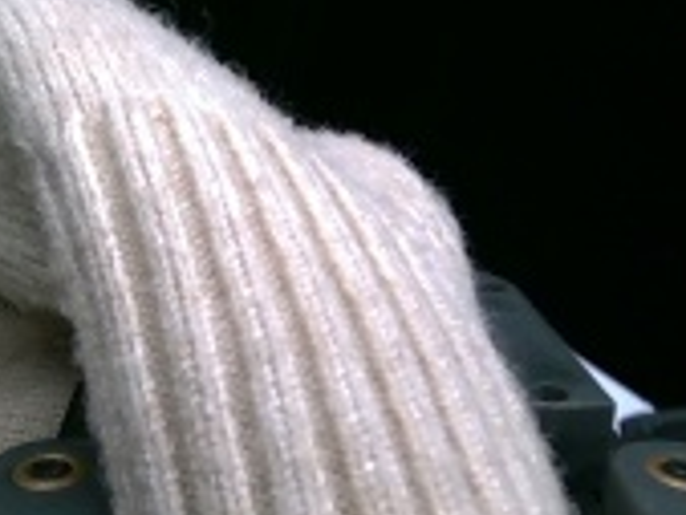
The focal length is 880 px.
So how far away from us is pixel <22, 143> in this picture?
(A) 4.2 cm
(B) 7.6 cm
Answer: B
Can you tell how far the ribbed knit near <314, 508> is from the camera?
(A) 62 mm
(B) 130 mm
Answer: A
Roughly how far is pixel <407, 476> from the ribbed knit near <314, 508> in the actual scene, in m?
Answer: 0.007 m
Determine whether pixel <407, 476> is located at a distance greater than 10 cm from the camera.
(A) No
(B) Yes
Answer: A
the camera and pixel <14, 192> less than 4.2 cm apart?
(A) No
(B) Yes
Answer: A
